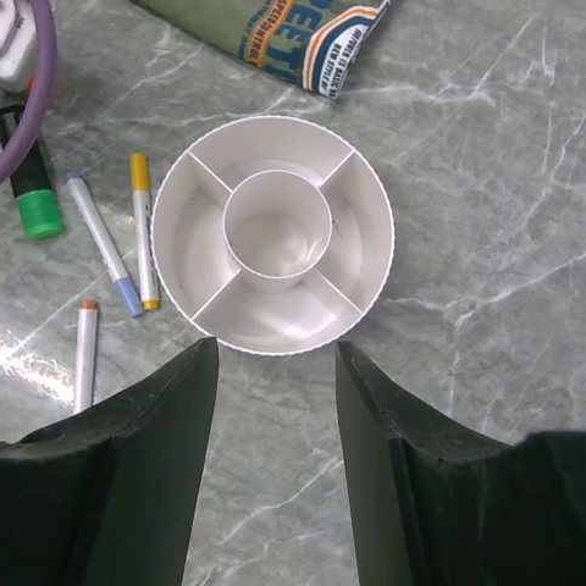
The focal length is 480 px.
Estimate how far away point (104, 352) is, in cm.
37.0
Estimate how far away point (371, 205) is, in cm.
32.7
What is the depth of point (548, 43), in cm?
42.8
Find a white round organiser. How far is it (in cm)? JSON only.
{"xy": [272, 216], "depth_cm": 36.1}
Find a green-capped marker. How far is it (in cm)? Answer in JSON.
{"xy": [36, 200], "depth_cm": 35.9}
